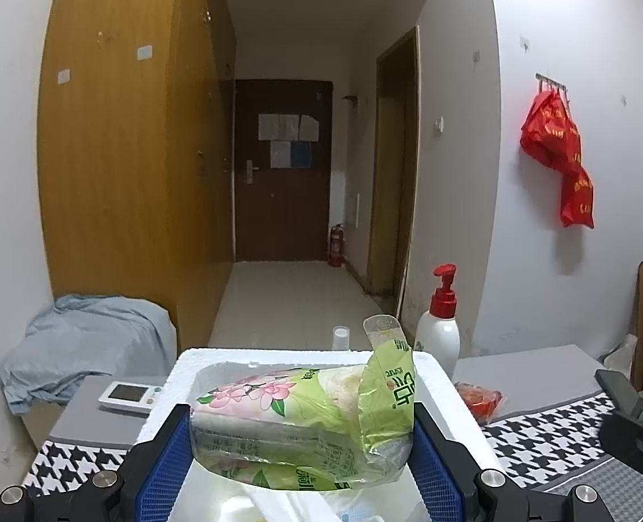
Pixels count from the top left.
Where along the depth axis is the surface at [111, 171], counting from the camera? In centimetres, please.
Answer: About 113.1cm.
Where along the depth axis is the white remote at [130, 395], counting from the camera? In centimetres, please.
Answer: About 37.8cm.
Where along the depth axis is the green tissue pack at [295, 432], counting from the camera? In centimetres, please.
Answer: About 9.4cm.
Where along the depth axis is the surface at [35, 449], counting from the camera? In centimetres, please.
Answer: About 84.8cm.
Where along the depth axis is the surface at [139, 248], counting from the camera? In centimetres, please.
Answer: About 122.8cm.
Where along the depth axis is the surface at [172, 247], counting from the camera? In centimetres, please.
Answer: About 131.2cm.
